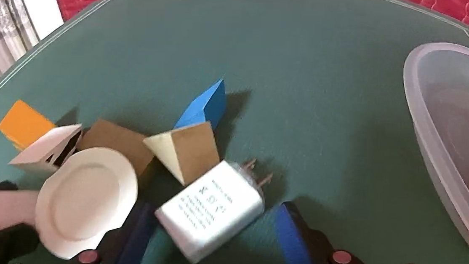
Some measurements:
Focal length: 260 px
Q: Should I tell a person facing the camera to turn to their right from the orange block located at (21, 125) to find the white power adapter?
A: no
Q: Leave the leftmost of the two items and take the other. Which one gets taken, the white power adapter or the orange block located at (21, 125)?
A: the white power adapter
